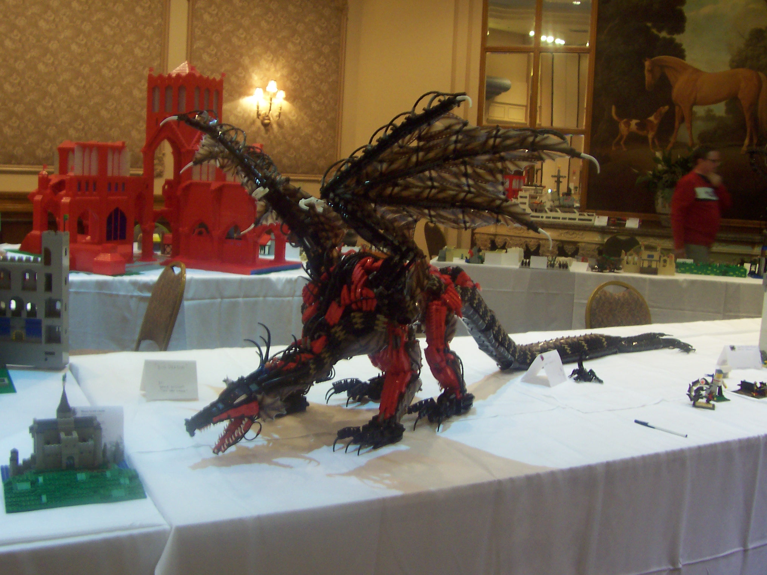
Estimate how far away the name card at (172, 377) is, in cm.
224.3
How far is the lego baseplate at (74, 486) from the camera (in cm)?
154.4
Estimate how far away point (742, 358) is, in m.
2.91
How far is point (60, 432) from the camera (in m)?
1.53
